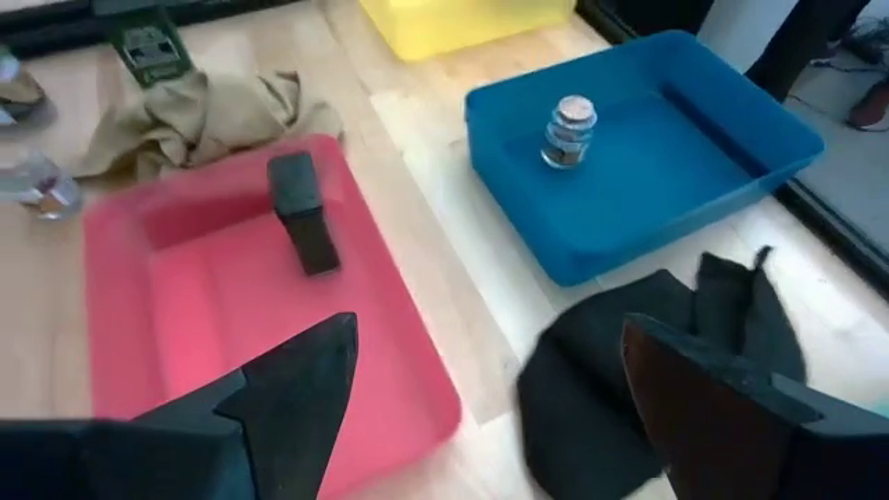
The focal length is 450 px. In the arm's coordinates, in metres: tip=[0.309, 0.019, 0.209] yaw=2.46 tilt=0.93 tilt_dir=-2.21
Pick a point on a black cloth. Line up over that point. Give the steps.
Black cloth: at (591, 460)
Spot straight below the gripper: (478, 462)
Error right in the picture ~ 0.067 m
Error up in the picture ~ -0.003 m
Picture right, in the arm's axes = (cos(yaw), sin(yaw)) = (cos(2.46), sin(2.46)) = (-0.777, 0.630)
Picture up, in the arm's axes = (-sin(yaw), cos(yaw)) = (-0.630, -0.777)
Move = error right * picture right + error up * picture up = 0.067 * (-0.777, 0.630) + (-0.003) * (-0.630, -0.777) = (-0.050, 0.045) m
New position = tip + move = (0.309, 0.019) + (-0.050, 0.045) = (0.259, 0.064) m
Distance to move = sqrt((-0.050)**2 + 0.045**2) = 0.067 m
Lined up before moving (within 0.02 m)? 0.067 >= 0.02, so no
